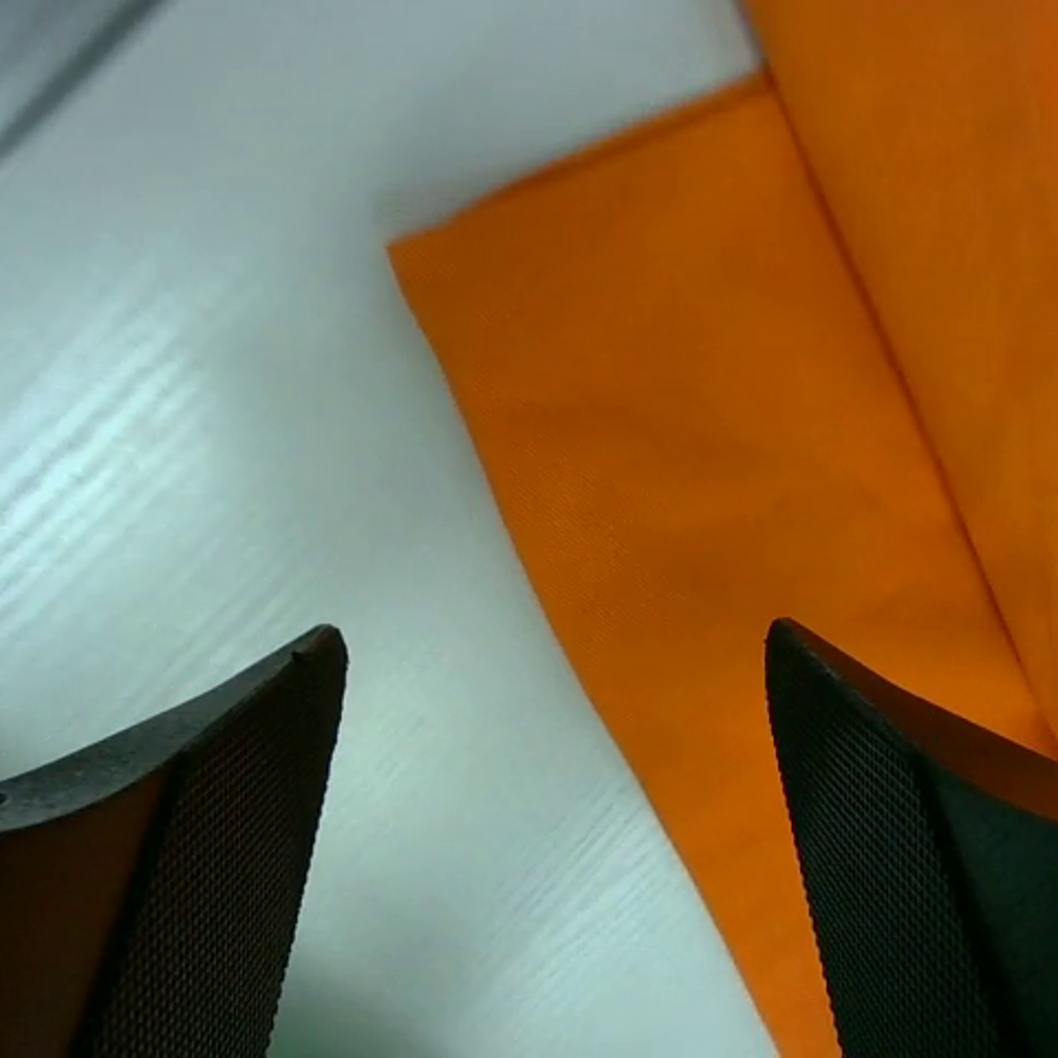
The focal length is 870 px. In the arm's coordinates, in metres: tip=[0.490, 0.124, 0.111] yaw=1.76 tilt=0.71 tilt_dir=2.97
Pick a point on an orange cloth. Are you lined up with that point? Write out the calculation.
Orange cloth: at (684, 340)
Going straight down, the gripper lands at: (449, 529)
Offset right in the image ≈ 0.065 m
Offset up in the image ≈ 0.050 m
Image right, in the arm's axes = (cos(yaw), sin(yaw)) = (cos(1.76), sin(1.76)) = (-0.188, 0.982)
Image up, in the arm's axes = (-sin(yaw), cos(yaw)) = (-0.982, -0.188)
Move = offset right × image right + offset up × image up = 0.065 × (-0.188, 0.982) + 0.050 × (-0.982, -0.188) = (-0.061, 0.054) m
New position = tip + move = (0.490, 0.124) + (-0.061, 0.054) = (0.429, 0.178) m
Distance to move = √((-0.061)² + 0.054²) = 0.081 m
Lined up (within 0.02 m)? 0.081 ≥ 0.02, so no
